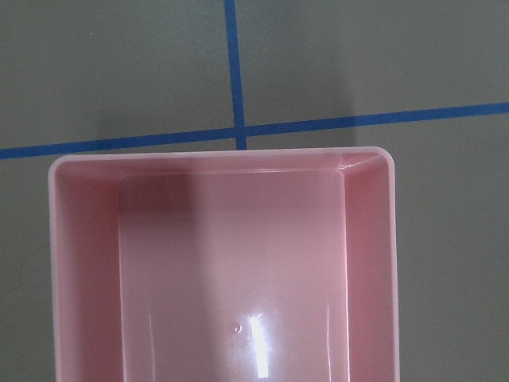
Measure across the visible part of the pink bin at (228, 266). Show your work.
Real size ≈ 24.3 cm
Edges: (53, 272), (395, 264)
Size in pixels = √((395 - 53)² + (272 - 264)²) = 342 px
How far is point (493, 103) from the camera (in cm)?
35.5
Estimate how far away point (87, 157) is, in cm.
26.1
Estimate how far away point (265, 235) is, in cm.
35.6
